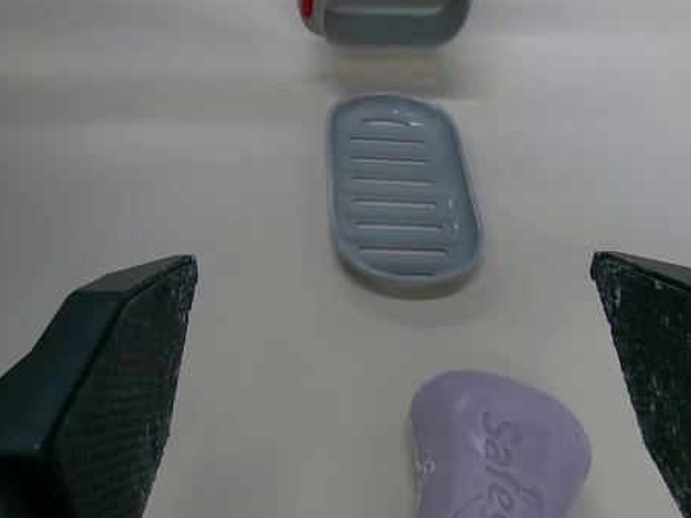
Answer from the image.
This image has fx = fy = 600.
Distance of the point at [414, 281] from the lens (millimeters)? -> 202 mm
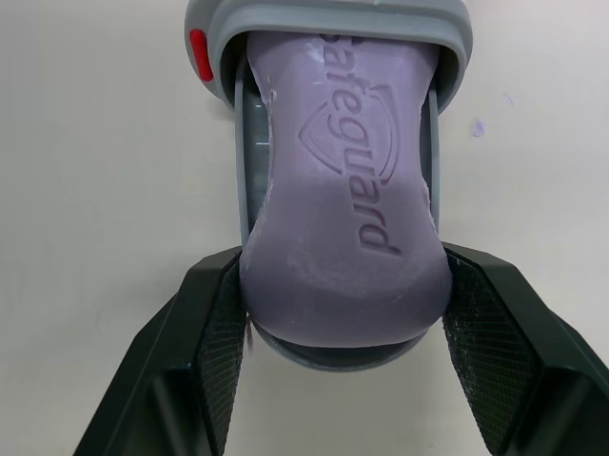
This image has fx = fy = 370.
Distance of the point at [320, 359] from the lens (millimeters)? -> 90 mm
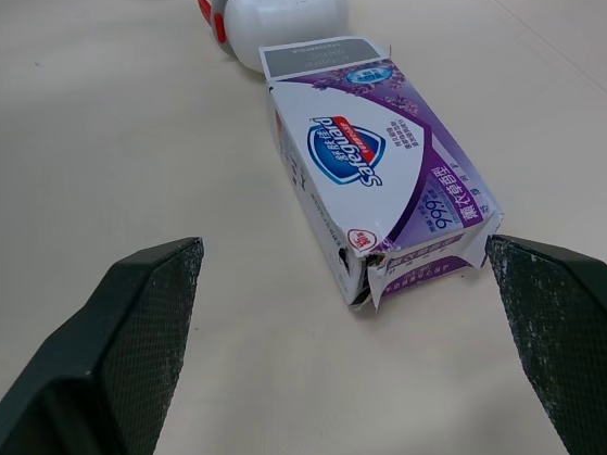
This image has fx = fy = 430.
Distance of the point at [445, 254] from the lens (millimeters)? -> 145 mm
